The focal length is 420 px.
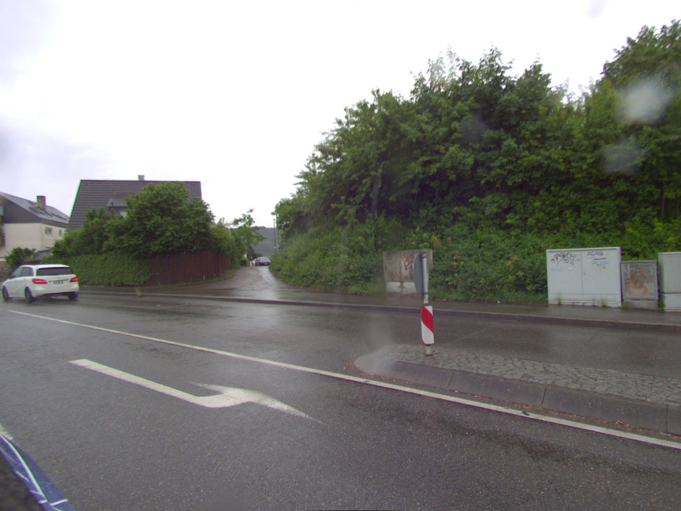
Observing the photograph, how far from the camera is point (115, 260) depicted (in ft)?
79.1

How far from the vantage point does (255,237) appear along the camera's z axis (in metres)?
48.0

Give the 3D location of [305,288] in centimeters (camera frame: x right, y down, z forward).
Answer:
(-152, 140, 1892)

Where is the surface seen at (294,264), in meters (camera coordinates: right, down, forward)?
(-2.33, 0.43, 22.00)

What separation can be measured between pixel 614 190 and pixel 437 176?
5.97 m

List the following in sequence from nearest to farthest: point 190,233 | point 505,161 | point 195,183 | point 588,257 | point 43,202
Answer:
point 588,257, point 505,161, point 190,233, point 195,183, point 43,202

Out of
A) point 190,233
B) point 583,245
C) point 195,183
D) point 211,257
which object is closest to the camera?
point 583,245

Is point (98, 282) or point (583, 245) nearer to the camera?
point (583, 245)

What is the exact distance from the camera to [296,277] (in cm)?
1990

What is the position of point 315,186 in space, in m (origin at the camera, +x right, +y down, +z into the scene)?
(-1.28, -3.51, 22.32)

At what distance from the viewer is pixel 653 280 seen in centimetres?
1029

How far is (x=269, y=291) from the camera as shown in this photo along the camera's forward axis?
1899cm

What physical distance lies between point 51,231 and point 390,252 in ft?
206

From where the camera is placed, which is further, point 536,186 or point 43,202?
point 43,202

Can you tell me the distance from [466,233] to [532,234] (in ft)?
7.33

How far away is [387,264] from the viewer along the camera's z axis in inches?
618

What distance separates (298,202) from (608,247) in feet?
78.6

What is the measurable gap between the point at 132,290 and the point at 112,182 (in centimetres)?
2167

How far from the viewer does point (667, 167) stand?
42.1ft

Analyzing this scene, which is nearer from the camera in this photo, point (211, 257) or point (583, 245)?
point (583, 245)

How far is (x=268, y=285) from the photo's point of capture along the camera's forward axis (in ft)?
70.8

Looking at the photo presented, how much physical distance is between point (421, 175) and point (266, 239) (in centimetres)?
3474

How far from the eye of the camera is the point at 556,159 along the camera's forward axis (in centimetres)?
1410
